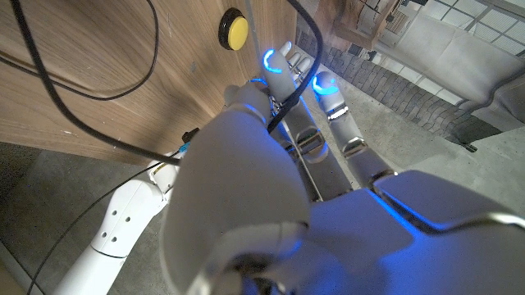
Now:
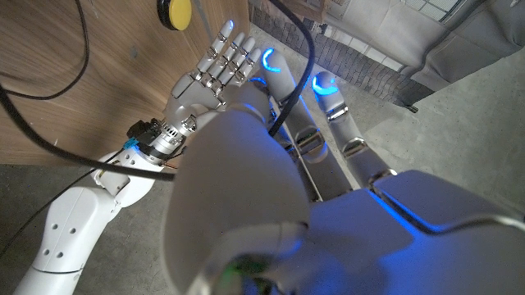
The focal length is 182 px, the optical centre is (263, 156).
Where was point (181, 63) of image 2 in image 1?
[230, 80]
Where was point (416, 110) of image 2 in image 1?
[474, 149]
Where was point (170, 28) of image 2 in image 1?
[226, 48]
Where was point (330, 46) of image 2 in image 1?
[378, 73]
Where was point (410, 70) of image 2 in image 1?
[472, 105]
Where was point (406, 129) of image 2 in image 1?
[460, 170]
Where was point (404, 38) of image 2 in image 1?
[467, 71]
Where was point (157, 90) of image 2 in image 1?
[205, 102]
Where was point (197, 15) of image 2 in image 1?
[251, 38]
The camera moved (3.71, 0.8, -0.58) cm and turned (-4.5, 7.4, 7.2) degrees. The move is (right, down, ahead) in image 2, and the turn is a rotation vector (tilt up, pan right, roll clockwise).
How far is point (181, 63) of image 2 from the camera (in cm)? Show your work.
Match in image 1: (230, 80)
Lens distortion: small, but non-square pixels can throw off triangulation
Estimated depth ≈ 55.0 cm
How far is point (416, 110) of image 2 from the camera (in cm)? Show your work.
Match in image 1: (474, 149)
Lens distortion: small
Corrected for the turn = (474, 149) rotated by (4.5, -7.4, -7.2) degrees = (425, 114)
Shift in x = 425 - 416 = 9 px, too small to triangulate
Estimated depth ≈ 83.5 cm
